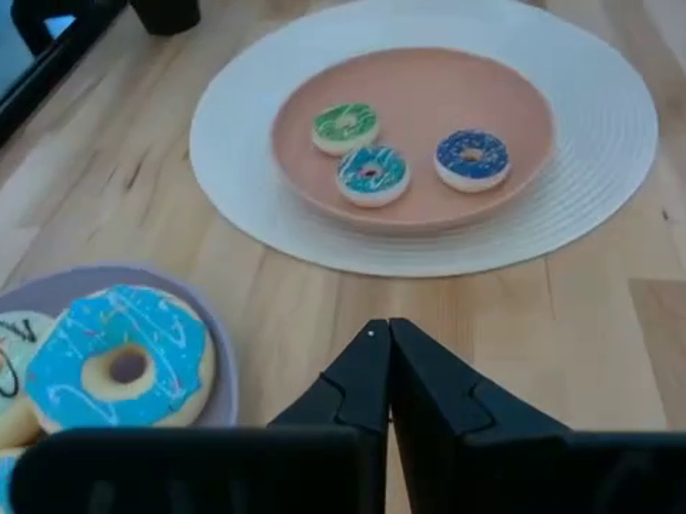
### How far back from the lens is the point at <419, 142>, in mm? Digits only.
346

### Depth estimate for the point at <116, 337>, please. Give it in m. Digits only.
0.222

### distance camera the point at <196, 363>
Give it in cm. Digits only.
22.2

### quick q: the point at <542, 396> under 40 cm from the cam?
yes

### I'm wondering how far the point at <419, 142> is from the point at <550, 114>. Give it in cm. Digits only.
9.2

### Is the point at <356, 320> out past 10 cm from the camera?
yes

